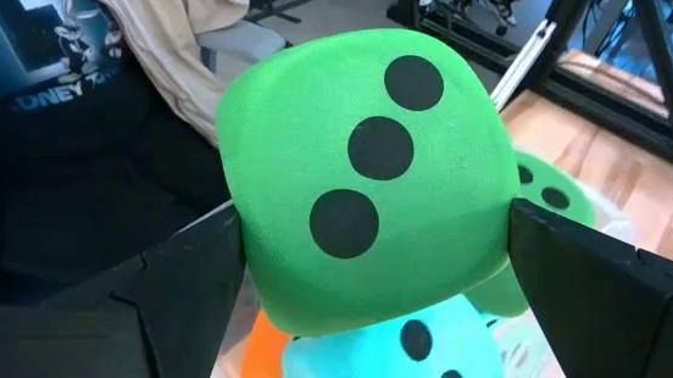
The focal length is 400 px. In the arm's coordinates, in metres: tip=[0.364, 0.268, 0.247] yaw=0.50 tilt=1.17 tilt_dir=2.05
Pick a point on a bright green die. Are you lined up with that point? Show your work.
Bright green die: at (368, 177)
Going straight down, the gripper lands at: (386, 223)
Gap right in the image ~ -0.006 m
Gap up in the image ~ 0.003 m
Image right, in the arm's axes = (cos(yaw), sin(yaw)) = (cos(0.50), sin(0.50)) = (0.878, 0.479)
Image up, in the arm's axes = (-sin(yaw), cos(yaw)) = (-0.479, 0.878)
Move = gap right * image right + gap up * image up = -0.006 * (0.878, 0.479) + 0.003 * (-0.479, 0.878) = (-0.007, 0.000) m
Target = tip + move = (0.364, 0.268) + (-0.007, 0.000) = (0.357, 0.268) m
Length of the move = sqrt((-0.007)**2 + 0.000**2) = 0.007 m
Lined up (within 0.02 m)? 0.007 < 0.02, so yes
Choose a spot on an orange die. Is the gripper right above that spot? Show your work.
Orange die: at (265, 348)
Going straight down, the gripper lands at: (386, 223)
Gap right in the image ~ -0.056 m
Gap up in the image ~ 0.033 m (as if seen from straight overhead; perspective puts the point's pixel below the landing spot)
Image right, in the arm's axes = (cos(yaw), sin(yaw)) = (cos(0.50), sin(0.50)) = (0.878, 0.479)
Image up, in the arm's axes = (-sin(yaw), cos(yaw)) = (-0.479, 0.878)
Move = gap right * image right + gap up * image up = -0.056 * (0.878, 0.479) + 0.033 * (-0.479, 0.878) = (-0.065, 0.002) m
Target = tip + move = (0.364, 0.268) + (-0.065, 0.002) = (0.299, 0.270) m
Length of the move = sqrt((-0.065)**2 + 0.002**2) = 0.065 m
Lined up (within 0.02 m)? 0.065 >= 0.02, so no
